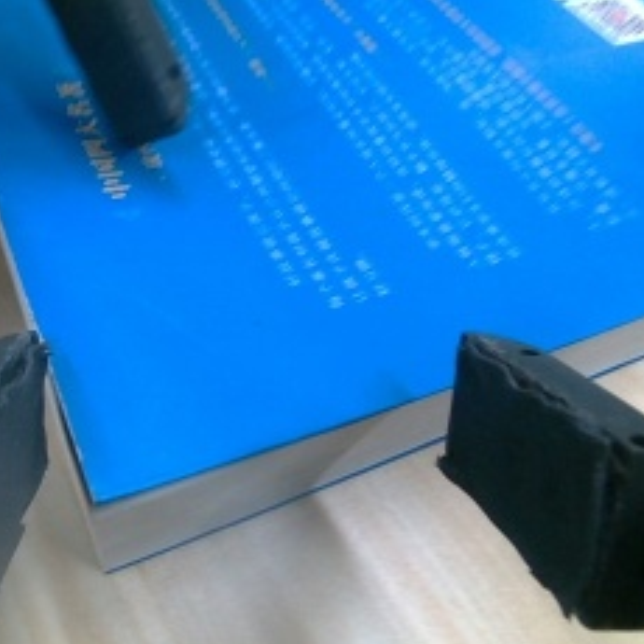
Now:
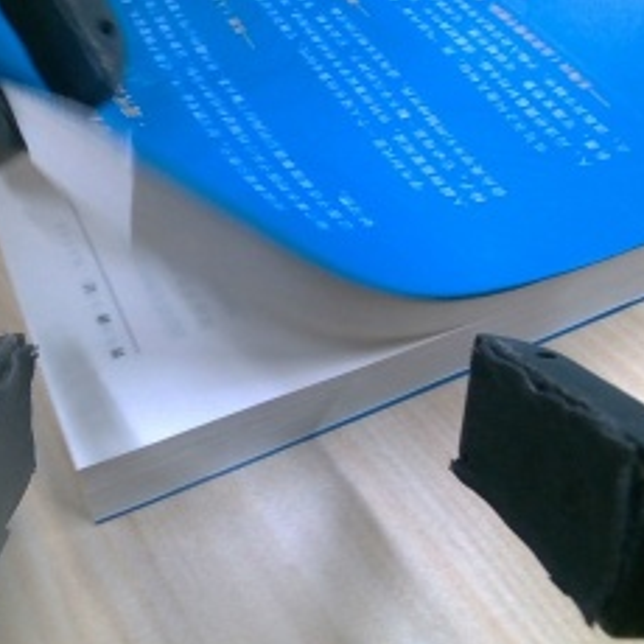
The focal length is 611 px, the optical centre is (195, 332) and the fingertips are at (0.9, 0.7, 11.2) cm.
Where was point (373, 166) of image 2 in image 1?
[391, 223]
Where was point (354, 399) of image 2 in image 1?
[363, 450]
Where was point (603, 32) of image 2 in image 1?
[606, 86]
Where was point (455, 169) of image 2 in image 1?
[470, 227]
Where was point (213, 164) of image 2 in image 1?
[232, 221]
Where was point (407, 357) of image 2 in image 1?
[414, 409]
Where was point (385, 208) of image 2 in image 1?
[399, 272]
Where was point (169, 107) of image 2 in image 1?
[190, 154]
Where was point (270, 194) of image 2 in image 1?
[286, 263]
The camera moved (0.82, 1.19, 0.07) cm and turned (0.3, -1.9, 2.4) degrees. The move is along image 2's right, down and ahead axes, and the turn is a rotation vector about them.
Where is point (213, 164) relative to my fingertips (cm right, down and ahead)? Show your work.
In image 1: (232, 221)
Lens distortion: small
With the camera's turn undone = (232, 221) rotated by (-0.3, 1.9, -2.4) degrees = (248, 222)
Parallax in y = 222 − 164 = 58 px
Pixels from centre = 222 − 332 = -110 px
Depth = (focal length × move down − pixels from centre × move ahead) / parallax = (611 × 1.19 − (-110) × 0.07) / 58 = (727.09 − (-7.7)) / 58 = 734.79 / 58 = 12.7 cm
Right of the camera = (x − centre x) × depth / focal length = (213 − 195) × 12.7 / 611 = 0.4 cm
Down from the camera = (y − centre y) × depth / focal length = (164 − 332) × 12.7 / 611 = -3.5 cm
From the fingertips = (right, down, depth) − fingertips = (0.4, -3.5, 12.7) − (0.9, 0.7, 11.2) = (-0.5, -4.2, 1.5) cm
If I closed now, would that point be between the fingertips? no
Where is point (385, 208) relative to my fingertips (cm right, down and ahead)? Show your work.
In image 1: (399, 272)
Lens distortion: small
With the camera's turn undone = (399, 272) rotated by (-0.3, 1.9, -2.4) degrees = (419, 266)
Parallax in y = 266 − 208 = 58 px
Pixels from centre = 266 − 332 = -66 px
Depth = (focal length × move down − pixels from centre × move ahead) / parallax = (611 × 1.19 − (-66) × 0.07) / 58 = (727.09 − (-4.62)) / 58 = 731.71 / 58 = 12.6 cm
Right of the camera = (x − centre x) × depth / focal length = (385 − 195) × 12.6 / 611 = 3.9 cm
Down from the camera = (y − centre y) × depth / focal length = (208 − 332) × 12.6 / 611 = -2.6 cm
From the fingertips = (right, down, depth) − fingertips = (3.9, -2.6, 12.6) − (0.9, 0.7, 11.2) = (3.0, -3.3, 1.4) cm
If I closed now, would that point be between the fingertips? no
